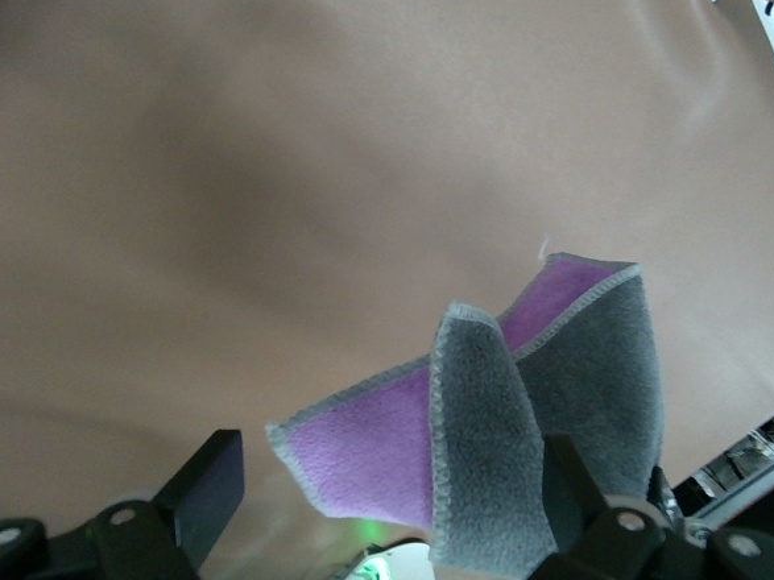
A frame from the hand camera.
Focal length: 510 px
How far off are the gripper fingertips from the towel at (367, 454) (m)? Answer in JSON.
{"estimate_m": 0.024}
